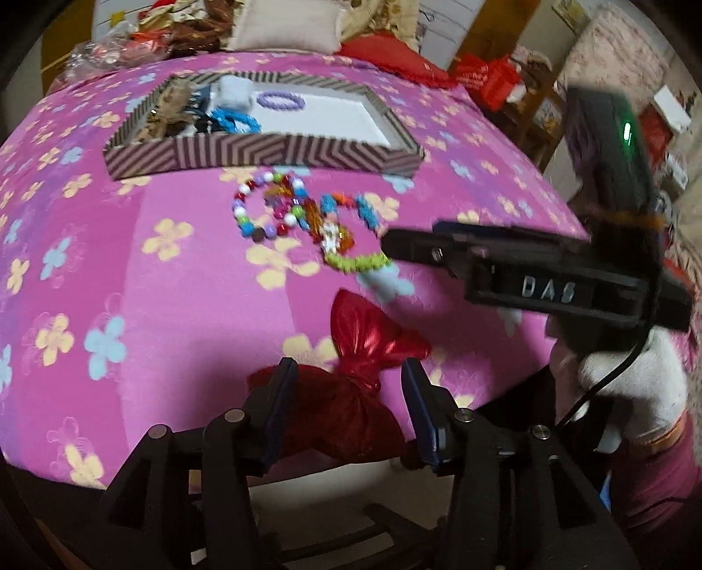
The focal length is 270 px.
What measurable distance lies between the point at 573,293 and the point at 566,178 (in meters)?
1.838

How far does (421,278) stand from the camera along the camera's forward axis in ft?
0.695

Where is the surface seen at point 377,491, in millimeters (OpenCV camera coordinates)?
(61, 462, 510)

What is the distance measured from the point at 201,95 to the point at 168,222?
8.39 inches

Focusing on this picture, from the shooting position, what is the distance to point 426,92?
587 mm

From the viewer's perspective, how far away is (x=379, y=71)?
23.25 inches

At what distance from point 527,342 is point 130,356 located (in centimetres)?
31.6

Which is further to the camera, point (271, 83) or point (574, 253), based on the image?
point (271, 83)

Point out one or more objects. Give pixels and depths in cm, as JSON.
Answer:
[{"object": "pink cloth", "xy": [131, 285], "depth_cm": 13.7}, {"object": "red pouch", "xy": [351, 394], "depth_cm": 12.5}]

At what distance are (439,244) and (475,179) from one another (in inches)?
12.00

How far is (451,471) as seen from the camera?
6.2 cm

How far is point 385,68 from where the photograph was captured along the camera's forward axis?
0.599 metres

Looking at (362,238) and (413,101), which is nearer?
(362,238)

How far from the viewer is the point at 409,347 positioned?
0.159m

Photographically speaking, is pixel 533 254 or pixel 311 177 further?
pixel 311 177

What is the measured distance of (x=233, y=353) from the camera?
0.142 meters

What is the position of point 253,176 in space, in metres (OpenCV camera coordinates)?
(-0.088, -0.107, 0.216)

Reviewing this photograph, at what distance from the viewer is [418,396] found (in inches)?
3.47
